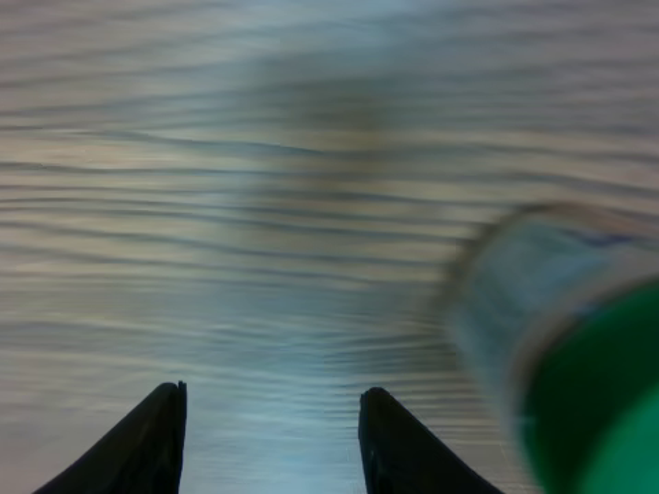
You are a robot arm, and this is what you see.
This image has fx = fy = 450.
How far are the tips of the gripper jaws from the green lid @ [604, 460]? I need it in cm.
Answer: 6.2 centimeters
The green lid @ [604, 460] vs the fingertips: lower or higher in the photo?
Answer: lower
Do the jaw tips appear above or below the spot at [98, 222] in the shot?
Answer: below
